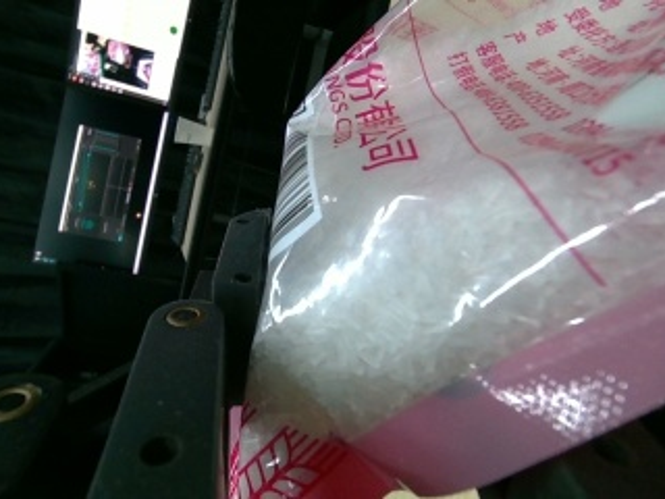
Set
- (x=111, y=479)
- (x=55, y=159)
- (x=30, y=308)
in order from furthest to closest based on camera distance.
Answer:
(x=30, y=308), (x=55, y=159), (x=111, y=479)

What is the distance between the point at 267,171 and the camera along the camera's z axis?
167.5 centimetres

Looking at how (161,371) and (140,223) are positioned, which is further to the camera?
(140,223)

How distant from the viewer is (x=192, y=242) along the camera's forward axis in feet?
3.622

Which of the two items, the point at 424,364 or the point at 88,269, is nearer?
the point at 424,364

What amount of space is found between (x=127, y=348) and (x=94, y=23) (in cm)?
107.6

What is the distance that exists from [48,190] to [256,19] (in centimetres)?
86.3

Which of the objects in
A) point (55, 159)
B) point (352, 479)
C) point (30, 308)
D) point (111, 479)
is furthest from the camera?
point (30, 308)

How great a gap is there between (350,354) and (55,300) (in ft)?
5.927

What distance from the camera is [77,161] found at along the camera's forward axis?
132.6 centimetres

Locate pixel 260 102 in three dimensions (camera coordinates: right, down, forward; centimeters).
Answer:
(-16.4, -33.3, 101.0)

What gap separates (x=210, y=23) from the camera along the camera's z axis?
1472 millimetres

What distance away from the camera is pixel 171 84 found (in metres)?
1.397

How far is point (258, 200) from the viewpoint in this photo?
65.21 inches

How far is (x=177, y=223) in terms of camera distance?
4.464 feet

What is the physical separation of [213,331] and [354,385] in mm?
24

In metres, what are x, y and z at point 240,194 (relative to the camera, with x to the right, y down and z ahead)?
(-0.343, -0.203, 1.635)

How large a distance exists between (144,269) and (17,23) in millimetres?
999

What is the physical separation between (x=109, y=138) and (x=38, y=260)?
43.9 centimetres

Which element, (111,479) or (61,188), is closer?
(111,479)

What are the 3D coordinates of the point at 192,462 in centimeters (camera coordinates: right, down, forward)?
(-1.5, 2.3, 4.8)

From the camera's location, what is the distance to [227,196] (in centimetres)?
162.5

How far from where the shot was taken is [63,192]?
4.324ft
